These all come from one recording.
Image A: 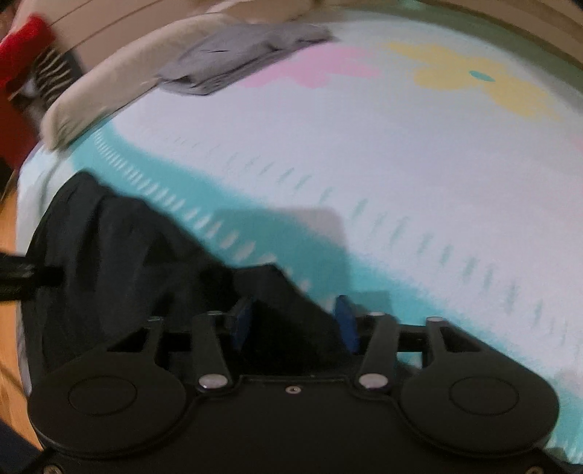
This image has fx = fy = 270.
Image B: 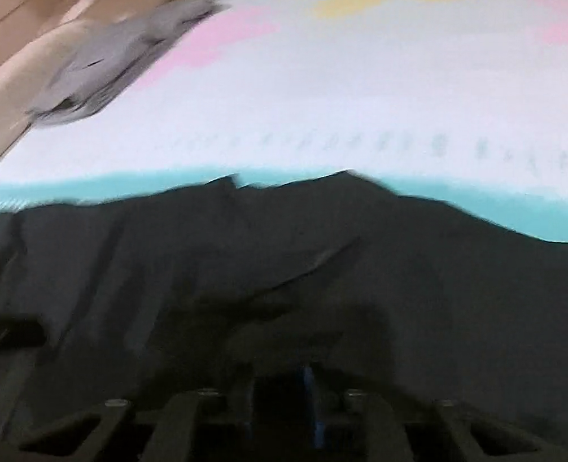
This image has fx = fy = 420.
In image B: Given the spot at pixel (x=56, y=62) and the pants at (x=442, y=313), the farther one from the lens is the spot at pixel (x=56, y=62).
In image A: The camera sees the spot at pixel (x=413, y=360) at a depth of 11 cm.
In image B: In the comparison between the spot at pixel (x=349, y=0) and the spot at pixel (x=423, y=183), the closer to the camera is the spot at pixel (x=423, y=183).
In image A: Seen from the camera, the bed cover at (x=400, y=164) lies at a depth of 19 cm.
